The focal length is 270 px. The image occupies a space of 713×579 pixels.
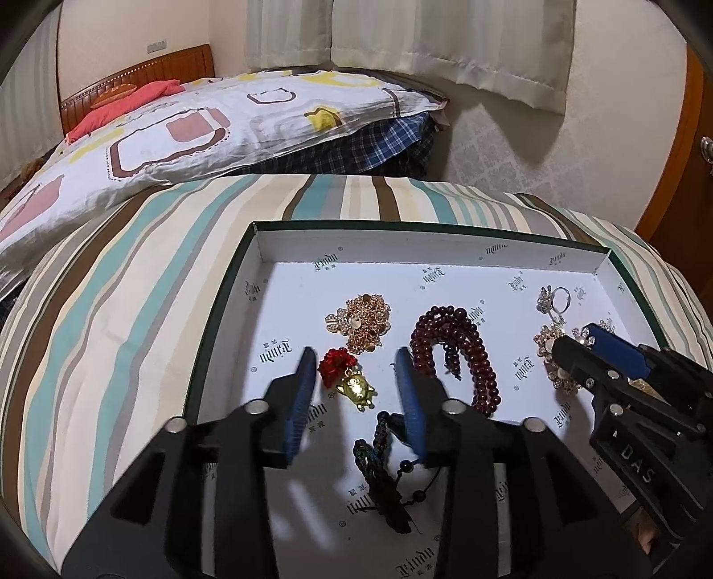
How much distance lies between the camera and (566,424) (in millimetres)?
115

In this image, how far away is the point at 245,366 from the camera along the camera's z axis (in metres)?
0.138

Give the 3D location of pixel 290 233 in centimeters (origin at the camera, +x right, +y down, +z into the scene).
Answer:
(-4.4, -3.6, 17.7)

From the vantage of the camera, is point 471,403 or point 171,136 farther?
point 171,136

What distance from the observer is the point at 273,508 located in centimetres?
9.0

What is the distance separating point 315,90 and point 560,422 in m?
0.794

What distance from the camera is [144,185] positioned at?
31.9 centimetres

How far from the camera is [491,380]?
0.414ft

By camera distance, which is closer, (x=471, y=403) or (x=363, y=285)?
(x=471, y=403)

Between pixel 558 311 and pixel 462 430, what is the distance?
0.171 metres

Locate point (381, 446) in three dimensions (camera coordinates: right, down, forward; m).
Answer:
(0.010, 0.067, 0.103)

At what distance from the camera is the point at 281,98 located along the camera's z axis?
53.0 centimetres

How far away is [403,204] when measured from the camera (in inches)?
9.50

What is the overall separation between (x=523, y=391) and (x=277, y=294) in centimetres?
16.6

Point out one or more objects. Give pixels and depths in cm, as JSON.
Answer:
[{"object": "box", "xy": [446, 250], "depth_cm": 19.0}]

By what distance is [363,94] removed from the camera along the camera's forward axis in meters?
0.591

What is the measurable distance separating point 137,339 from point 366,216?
199 millimetres

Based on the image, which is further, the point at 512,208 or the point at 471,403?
the point at 512,208
